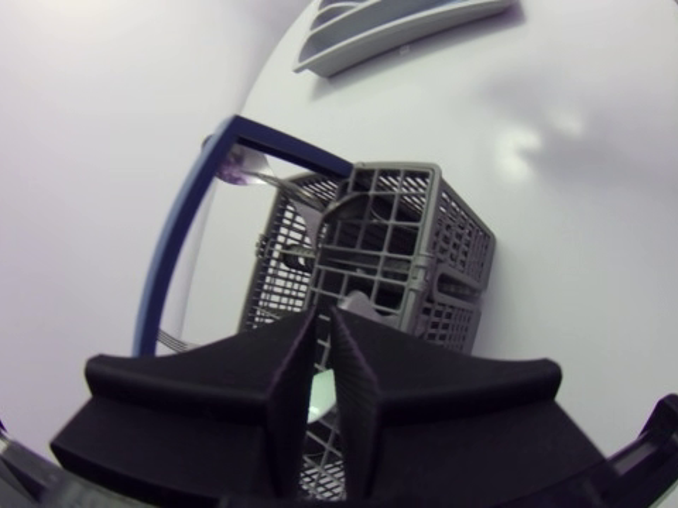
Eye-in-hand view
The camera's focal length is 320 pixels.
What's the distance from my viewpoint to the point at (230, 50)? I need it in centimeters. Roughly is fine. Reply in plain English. Seen from the camera, the point at (230, 50) lies at a depth of 70 cm.
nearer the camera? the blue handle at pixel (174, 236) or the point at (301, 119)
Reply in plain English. Between the blue handle at pixel (174, 236) and the point at (301, 119), the one more in the foreground is the blue handle at pixel (174, 236).
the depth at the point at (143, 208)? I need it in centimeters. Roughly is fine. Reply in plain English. The distance between the lens and the point at (143, 208) is 58 cm.
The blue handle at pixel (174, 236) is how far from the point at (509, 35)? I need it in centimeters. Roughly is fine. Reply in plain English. Measured in 3D, the distance from the point at (509, 35) to the blue handle at pixel (174, 236) is 38 cm.
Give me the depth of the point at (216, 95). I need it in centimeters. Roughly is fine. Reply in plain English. The distance from the camera to the point at (216, 95) is 69 cm.
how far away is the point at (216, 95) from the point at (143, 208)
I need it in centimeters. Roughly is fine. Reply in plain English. The 3D distance between the point at (143, 208) and the point at (216, 95) comes to 34 cm.
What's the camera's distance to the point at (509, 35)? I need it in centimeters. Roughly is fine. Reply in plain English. The point at (509, 35) has a depth from the camera of 26 cm.
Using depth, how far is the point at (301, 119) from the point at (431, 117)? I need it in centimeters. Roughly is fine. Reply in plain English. The actual distance between the point at (301, 119) and the point at (431, 117) is close to 26 cm.
